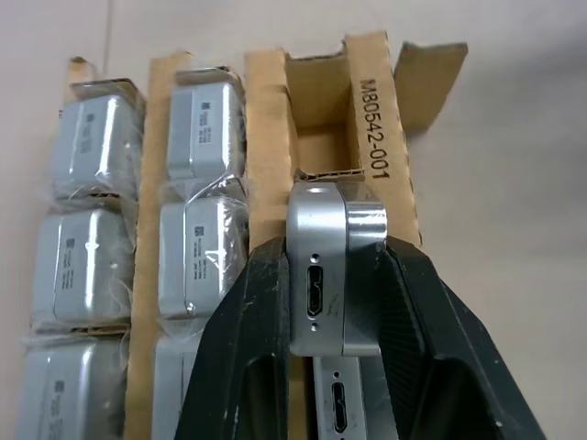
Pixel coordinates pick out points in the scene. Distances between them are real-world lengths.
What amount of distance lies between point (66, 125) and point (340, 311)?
0.134 metres

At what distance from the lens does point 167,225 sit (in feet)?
0.416

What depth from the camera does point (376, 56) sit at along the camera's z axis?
148 millimetres

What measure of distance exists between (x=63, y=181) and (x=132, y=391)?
0.266ft

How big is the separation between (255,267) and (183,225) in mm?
55

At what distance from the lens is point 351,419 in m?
0.105

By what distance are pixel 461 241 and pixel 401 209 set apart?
0.053 meters

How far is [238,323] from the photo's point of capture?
6.5 centimetres

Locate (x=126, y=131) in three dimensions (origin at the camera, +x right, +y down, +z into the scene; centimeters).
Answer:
(-6.8, -3.7, 14.7)

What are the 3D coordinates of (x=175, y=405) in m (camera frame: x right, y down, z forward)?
(-0.036, 0.056, 0.109)

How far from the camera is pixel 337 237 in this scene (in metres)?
0.085

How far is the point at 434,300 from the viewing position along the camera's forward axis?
0.066m

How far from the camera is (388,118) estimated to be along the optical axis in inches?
5.56

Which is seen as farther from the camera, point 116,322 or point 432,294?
point 116,322

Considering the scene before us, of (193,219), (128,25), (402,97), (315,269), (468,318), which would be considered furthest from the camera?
(128,25)

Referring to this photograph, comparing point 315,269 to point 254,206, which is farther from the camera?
point 254,206

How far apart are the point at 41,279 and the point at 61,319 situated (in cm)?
1.7

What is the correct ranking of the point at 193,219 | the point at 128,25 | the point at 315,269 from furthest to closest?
the point at 128,25
the point at 193,219
the point at 315,269

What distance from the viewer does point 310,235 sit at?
84 millimetres

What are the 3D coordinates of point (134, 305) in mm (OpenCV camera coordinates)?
(-57, 30, 130)

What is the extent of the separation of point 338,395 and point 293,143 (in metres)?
0.100

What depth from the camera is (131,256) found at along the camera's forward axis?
5.43 inches

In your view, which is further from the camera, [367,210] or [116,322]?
[116,322]
